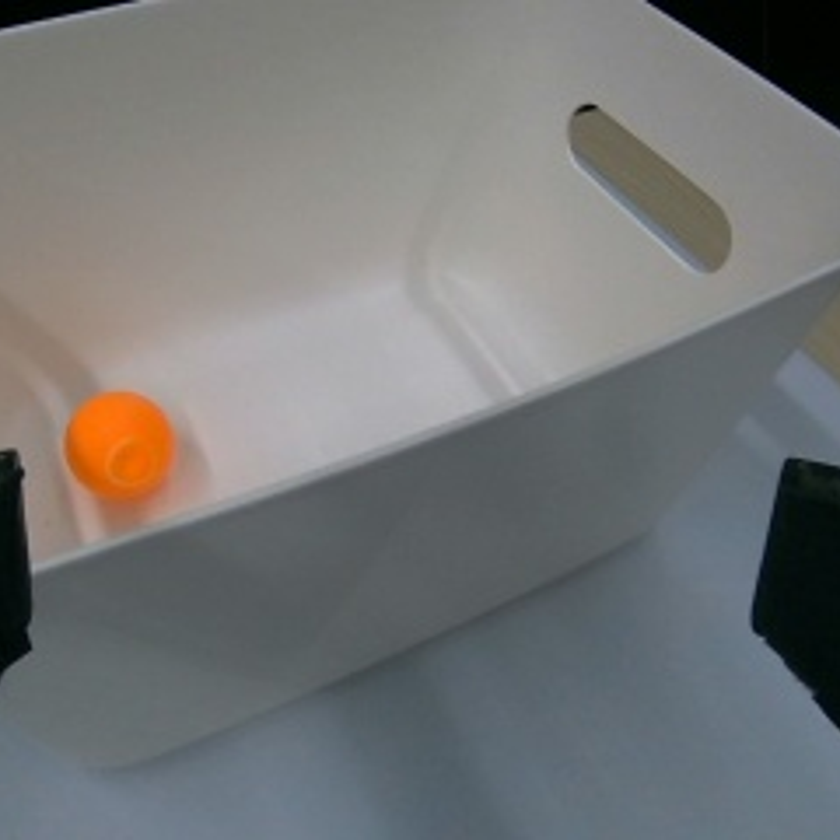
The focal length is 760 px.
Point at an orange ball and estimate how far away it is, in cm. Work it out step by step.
Pixel: (120, 442)
Edges: (80, 406), (162, 487)
Apparent size = √((162 - 80)² + (487 - 406)²) = 115 px
True size ≈ 4.4 cm
Distance from the camera = focal length · true size / apparent size = 760 · 4.4 / 115 = 29.1 cm
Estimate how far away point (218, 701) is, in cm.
21.4
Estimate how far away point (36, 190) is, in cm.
26.5
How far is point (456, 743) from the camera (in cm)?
24.7
